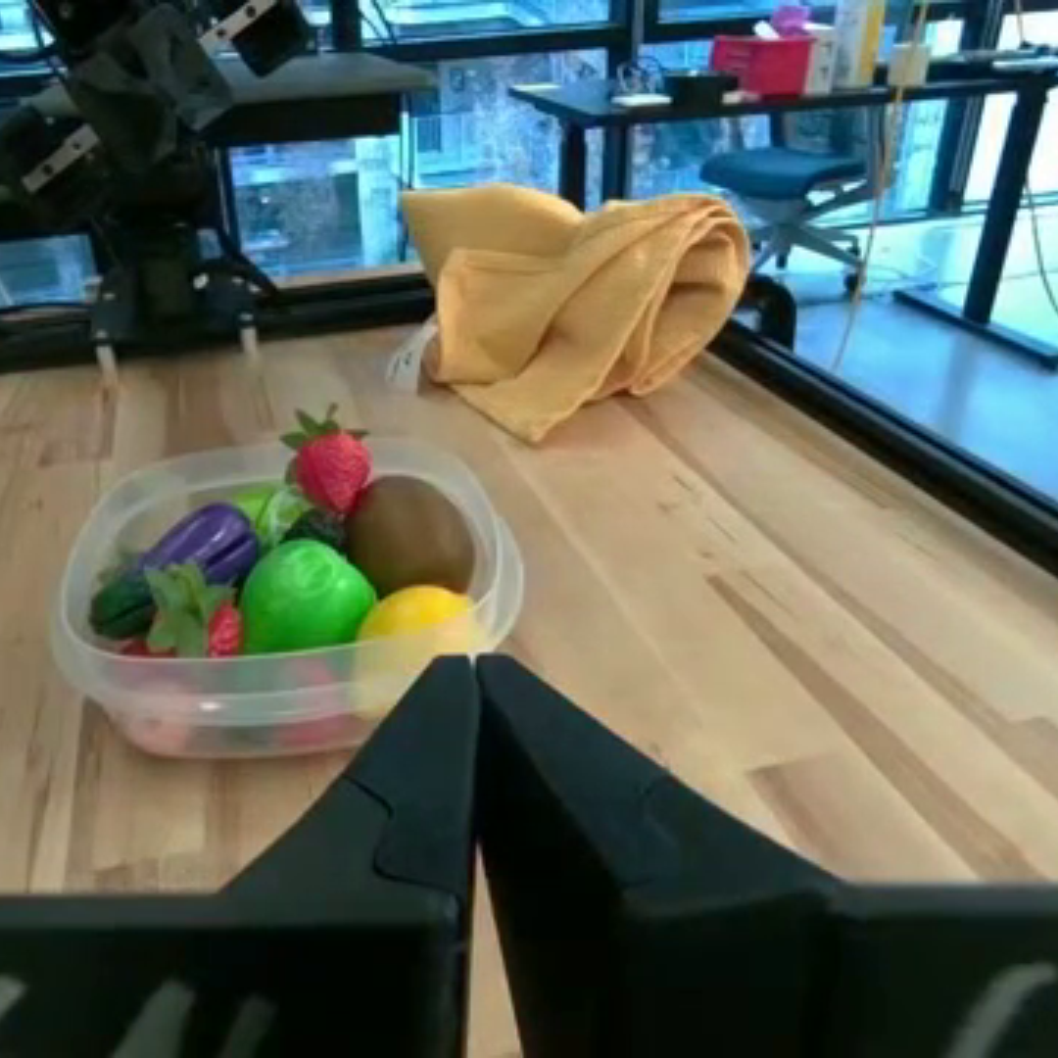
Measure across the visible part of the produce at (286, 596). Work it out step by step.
True span ≈ 4.9 cm
Edges: (239, 600), (373, 591)
Apparent span = sqrt((373 - 239)^2 + (600 - 591)^2) = 134 px
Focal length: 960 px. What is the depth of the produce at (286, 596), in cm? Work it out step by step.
Depth = focal length * true span / apparent span = 960 * 4.9 / 134 = 35.1 cm
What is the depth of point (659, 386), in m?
0.606
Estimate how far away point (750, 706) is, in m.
0.345
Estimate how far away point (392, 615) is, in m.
0.334
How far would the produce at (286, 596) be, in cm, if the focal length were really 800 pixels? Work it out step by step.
Depth = focal length * true span / apparent span = 800 * 4.9 / 134 = 29.3 cm
